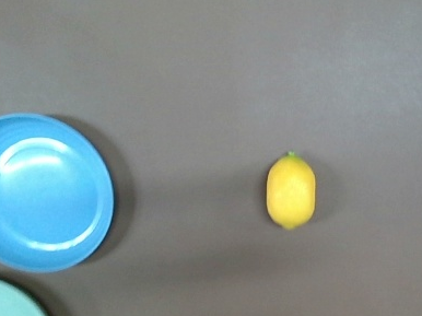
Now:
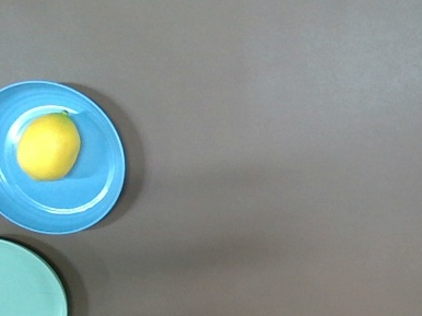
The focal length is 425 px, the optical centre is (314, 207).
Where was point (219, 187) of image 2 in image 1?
[212, 218]
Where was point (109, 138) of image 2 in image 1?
[96, 170]
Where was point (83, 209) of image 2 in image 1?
[73, 244]
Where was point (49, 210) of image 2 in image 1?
[37, 246]
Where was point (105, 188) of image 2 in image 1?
[94, 221]
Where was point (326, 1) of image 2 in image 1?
[319, 24]
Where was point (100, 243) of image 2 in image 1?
[90, 278]
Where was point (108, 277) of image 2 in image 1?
[99, 313]
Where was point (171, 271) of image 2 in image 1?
[164, 306]
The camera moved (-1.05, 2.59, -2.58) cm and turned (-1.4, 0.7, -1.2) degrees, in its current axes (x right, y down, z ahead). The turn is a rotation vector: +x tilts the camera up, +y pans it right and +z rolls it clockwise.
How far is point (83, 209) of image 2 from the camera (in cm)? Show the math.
Same point in image 1: (73, 244)
Lens distortion: small
Without the rotation = (73, 244) rotated by (1.4, -0.7, 1.2) degrees = (66, 229)
Shift in y = 229 − 209 = 20 px
Pixels from centre = 229 − 207 = 22 px
Depth = (focal length × move down − pixels from centre × move ahead) ÷ shift = (425 × 2.59 − 22 × (-2.58)) ÷ 20 = (1100.75 − (-56.76)) ÷ 20 = 1157.51 ÷ 20 = 57.9 cm
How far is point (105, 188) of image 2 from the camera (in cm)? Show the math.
Same point in image 1: (94, 221)
Lens distortion: small
Without the rotation = (94, 221) rotated by (1.4, -0.7, 1.2) degrees = (87, 206)
Shift in x = 87 − 105 = -18 px
Pixels from centre = 87 − 314 = -227 px
Depth = (focal length × move right − pixels from centre × move ahead) ÷ shift = (425 × (-1.05) − (-227) × (-2.58)) ÷ (-18) = (-446.25 − 585.66) ÷ (-18) = -1031.91 ÷ (-18) = 57.3 cm
